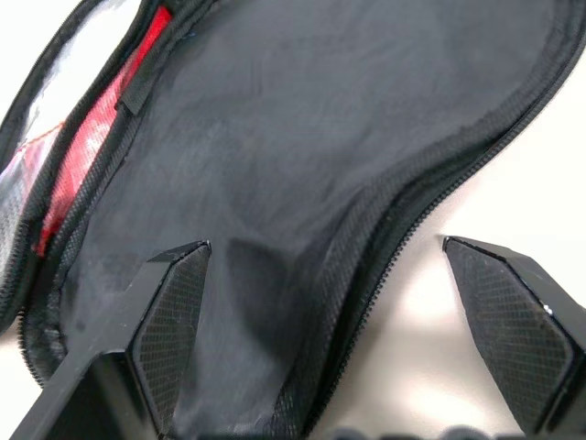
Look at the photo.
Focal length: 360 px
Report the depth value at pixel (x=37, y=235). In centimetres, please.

15.1 centimetres.

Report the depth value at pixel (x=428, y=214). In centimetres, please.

10.2 centimetres.

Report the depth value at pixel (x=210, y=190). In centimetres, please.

13.1 centimetres.

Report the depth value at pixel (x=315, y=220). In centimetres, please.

10.8 centimetres.

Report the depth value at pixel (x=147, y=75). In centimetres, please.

15.7 centimetres.

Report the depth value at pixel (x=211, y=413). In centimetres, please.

9.9 centimetres.

